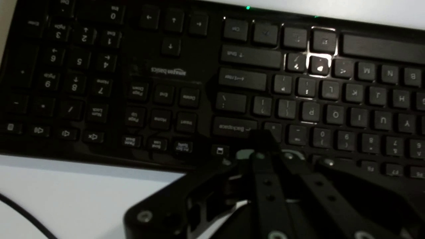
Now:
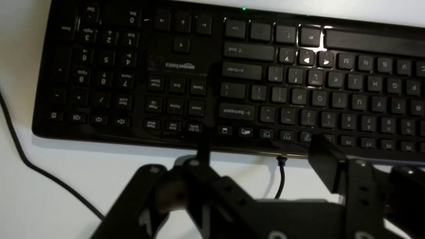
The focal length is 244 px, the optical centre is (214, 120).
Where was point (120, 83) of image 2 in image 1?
[95, 90]
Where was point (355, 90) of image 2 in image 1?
[378, 106]
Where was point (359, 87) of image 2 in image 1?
[382, 103]
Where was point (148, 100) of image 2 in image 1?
[128, 111]
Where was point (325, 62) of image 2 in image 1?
[342, 72]
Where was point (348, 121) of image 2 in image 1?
[369, 143]
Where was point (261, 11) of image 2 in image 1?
[266, 11]
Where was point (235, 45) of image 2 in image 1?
[235, 48]
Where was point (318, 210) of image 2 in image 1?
on the gripper
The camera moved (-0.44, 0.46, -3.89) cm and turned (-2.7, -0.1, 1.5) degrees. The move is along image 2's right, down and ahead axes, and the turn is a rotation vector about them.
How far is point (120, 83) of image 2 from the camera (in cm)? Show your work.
Match in image 1: (95, 90)
Lens distortion: small
Corrected for the turn = (95, 90) rotated by (2.7, 0.1, -1.5) degrees = (94, 81)
Parallax in x = 94 - 120 = -26 px
Pixels from centre = 94 - 214 = -120 px
Depth = (focal length * move right - pixels from centre * move ahead) / parallax = (244 * (-0.44) - (-120) * (-3.89)) / (-26) = (-107.36 - 466.8) / (-26) = -574.16 / (-26) = 22.1 cm
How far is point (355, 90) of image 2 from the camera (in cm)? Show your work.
Match in image 1: (378, 106)
Lens distortion: small
Corrected for the turn = (378, 106) rotated by (2.7, 0.1, -1.5) degrees = (379, 90)
Parallax in x = 379 - 355 = 24 px
Pixels from centre = 379 - 214 = 165 px
Depth = (focal length * move right - pixels from centre * move ahead) / parallax = (244 * (-0.44) - 165 * (-3.89)) / 24 = (-107.36 - (-641.85)) / 24 = 534.49 / 24 = 22.3 cm
